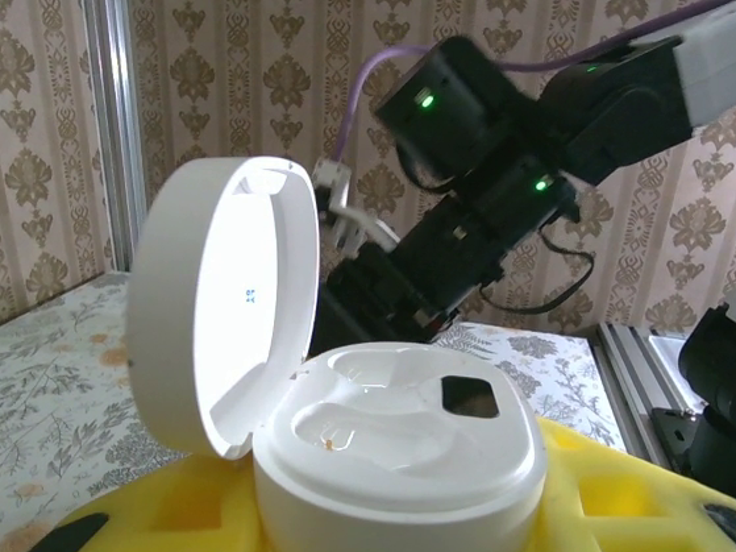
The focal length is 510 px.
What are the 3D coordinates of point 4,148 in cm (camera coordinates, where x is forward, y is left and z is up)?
(62.0, 43.0, 15.1)

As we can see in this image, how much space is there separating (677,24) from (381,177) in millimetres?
455

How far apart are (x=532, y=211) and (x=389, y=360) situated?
0.24 metres

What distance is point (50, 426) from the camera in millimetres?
467

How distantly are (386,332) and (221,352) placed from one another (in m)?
0.23

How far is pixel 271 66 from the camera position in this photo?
699 millimetres

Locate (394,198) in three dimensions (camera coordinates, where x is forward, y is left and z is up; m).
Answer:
(0.721, -0.037, 0.110)

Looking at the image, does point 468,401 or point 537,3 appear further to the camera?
point 537,3

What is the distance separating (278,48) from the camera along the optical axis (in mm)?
689

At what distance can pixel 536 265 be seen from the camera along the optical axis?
2.319 feet

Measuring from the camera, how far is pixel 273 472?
0.06m

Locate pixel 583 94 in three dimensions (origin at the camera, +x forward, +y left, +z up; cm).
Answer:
(27.4, -11.9, 10.0)

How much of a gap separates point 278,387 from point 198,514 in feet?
0.07

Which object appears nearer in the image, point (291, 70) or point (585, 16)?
point (585, 16)

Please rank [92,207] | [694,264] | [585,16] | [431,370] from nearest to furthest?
[431,370] → [585,16] → [694,264] → [92,207]

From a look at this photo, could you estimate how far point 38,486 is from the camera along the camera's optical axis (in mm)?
403

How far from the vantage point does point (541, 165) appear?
0.29 m

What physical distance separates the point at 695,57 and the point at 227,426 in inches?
12.43

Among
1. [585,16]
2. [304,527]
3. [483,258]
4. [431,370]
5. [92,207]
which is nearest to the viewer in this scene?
[304,527]

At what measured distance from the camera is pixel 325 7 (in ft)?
2.16

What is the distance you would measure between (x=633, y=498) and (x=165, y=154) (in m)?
0.82

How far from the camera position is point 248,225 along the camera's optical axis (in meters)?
0.08
